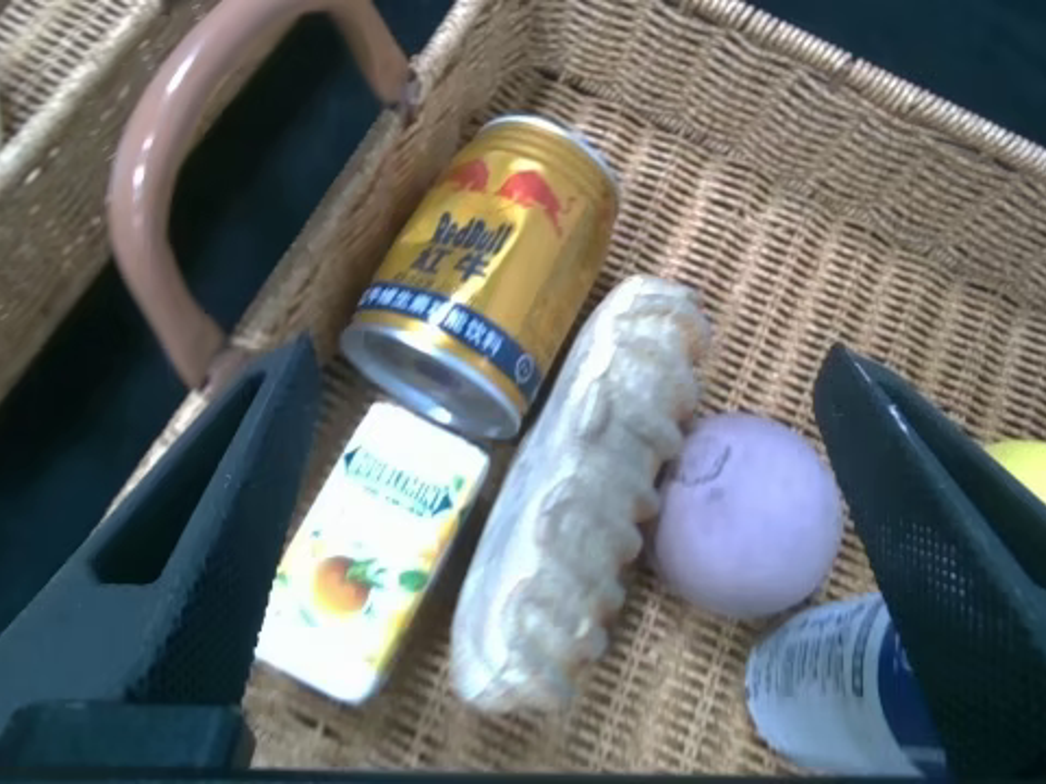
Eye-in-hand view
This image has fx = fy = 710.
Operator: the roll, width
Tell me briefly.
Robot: Close to 0.043 m.
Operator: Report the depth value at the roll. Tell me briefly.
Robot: Somewhere near 0.195 m.
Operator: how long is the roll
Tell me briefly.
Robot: Somewhere around 0.132 m.
